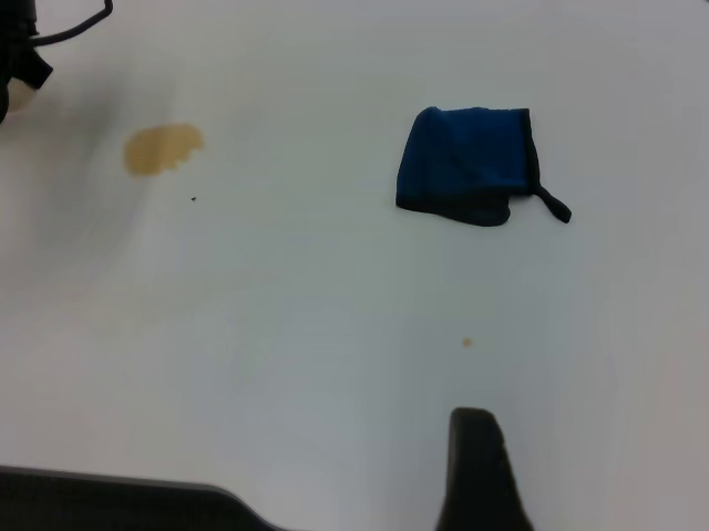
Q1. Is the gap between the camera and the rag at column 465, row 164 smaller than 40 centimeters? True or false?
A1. false

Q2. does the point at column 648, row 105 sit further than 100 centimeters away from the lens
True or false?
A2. false

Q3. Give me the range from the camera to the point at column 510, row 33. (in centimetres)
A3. 71.3

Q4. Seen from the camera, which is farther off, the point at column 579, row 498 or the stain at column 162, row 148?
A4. stain at column 162, row 148

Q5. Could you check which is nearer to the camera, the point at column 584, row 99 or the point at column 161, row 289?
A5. point at column 161, row 289

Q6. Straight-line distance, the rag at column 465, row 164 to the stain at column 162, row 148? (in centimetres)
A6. 27.7

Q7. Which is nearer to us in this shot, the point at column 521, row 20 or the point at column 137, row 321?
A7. point at column 137, row 321

